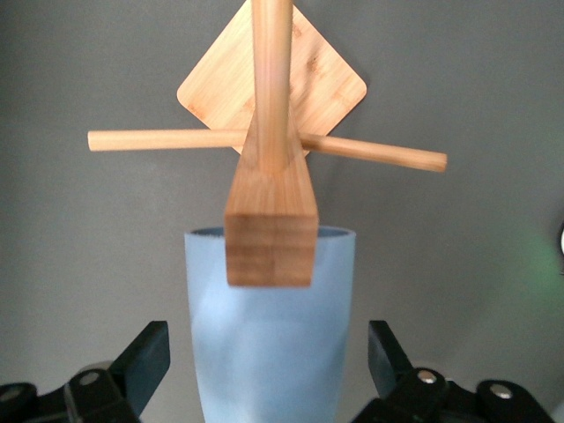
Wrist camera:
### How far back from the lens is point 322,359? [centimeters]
13.3 centimeters.

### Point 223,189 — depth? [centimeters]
45.5 centimeters.

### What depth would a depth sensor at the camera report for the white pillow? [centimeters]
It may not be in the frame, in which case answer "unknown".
unknown

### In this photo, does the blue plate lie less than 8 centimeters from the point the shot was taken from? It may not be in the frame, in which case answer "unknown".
unknown

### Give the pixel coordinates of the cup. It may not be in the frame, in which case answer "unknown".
269,343

